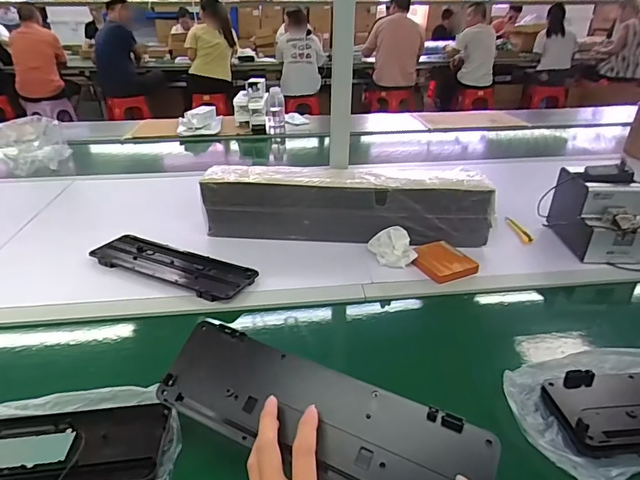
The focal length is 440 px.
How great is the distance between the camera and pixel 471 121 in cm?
180.4

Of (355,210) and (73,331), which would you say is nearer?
(73,331)

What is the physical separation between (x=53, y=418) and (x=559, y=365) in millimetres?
683

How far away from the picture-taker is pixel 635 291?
905 mm

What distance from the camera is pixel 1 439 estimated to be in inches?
20.64

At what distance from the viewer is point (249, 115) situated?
1809 mm

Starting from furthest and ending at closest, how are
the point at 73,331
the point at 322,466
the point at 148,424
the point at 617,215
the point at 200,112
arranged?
the point at 200,112, the point at 617,215, the point at 73,331, the point at 148,424, the point at 322,466

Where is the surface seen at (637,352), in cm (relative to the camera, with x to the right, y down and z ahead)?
(45.5, 16.2, 62.5)

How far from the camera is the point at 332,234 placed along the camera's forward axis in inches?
38.27

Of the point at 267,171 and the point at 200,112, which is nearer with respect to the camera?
the point at 267,171

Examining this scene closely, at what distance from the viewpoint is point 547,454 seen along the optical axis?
503 millimetres

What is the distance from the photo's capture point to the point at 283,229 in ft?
3.19

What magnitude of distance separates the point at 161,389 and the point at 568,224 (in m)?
0.84

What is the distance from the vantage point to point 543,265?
94.4cm

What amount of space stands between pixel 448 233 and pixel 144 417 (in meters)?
0.67

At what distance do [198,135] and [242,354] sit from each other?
1454mm

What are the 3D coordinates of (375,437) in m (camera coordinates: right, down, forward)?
(0.054, 0.195, 0.431)

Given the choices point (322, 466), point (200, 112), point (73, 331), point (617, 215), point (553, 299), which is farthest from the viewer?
point (200, 112)

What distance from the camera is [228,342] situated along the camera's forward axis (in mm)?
513

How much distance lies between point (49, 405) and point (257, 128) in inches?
57.05

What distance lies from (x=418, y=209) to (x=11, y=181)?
3.915 feet

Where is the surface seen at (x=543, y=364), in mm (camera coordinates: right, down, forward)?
(318, 177, 621)

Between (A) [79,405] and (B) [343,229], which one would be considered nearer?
(A) [79,405]
